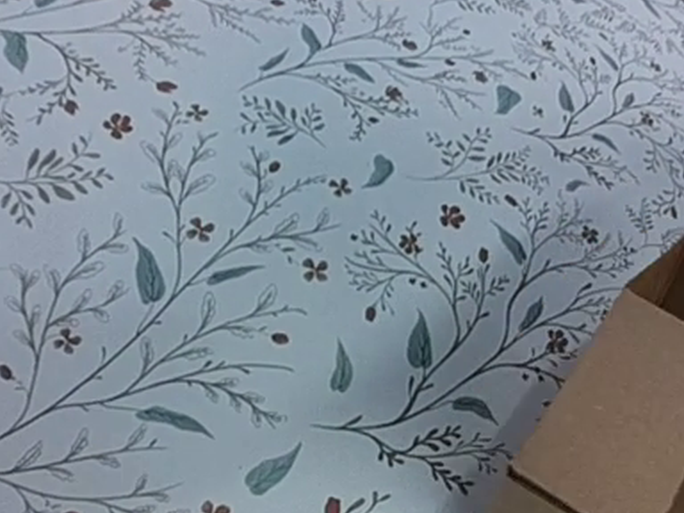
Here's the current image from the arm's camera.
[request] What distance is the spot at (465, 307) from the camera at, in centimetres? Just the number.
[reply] 32.8
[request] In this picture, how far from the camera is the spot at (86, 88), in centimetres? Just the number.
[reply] 32.1
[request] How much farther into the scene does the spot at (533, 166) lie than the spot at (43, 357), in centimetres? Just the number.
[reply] 14.0
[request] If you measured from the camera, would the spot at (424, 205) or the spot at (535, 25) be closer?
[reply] spot at (424, 205)
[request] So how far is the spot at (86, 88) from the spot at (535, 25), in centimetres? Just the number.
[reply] 35.9
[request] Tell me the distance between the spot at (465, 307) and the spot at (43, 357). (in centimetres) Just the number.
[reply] 21.9
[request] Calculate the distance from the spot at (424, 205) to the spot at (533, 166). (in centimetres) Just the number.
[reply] 9.6
